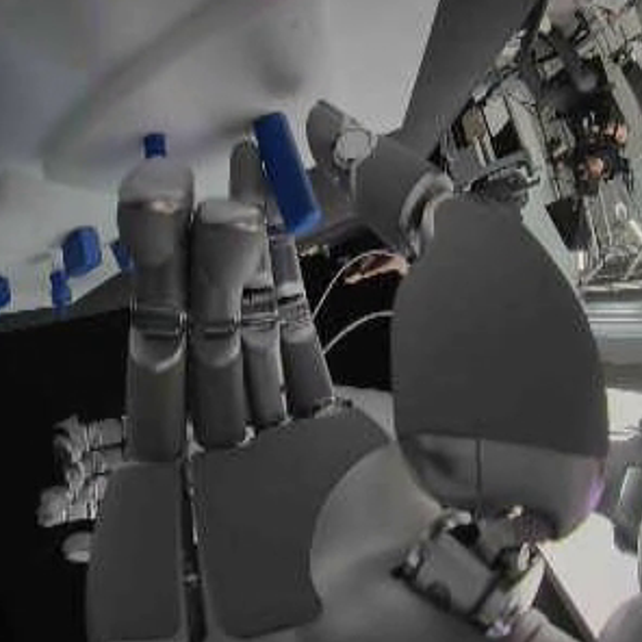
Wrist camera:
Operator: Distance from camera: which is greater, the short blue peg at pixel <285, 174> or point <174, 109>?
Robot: The short blue peg at pixel <285, 174>.
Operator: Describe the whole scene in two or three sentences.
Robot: A grey robotic hand with jointed fingers and a large thumb fills most of the view, with a long blue block by its fingertips. Several smaller blue pieces are on a pale surface beyond the fingers. Cluttered equipment is visible in the background at the upper right, and another pale mechanical hand-like object shows against a dark area at the lower left.
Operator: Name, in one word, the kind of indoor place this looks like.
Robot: Lab
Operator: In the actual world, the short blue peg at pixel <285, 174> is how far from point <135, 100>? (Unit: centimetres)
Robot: 6.0 cm.
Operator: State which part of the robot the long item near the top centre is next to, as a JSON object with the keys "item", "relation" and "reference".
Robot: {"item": "long blue block", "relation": "next to", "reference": "robot fingertips"}
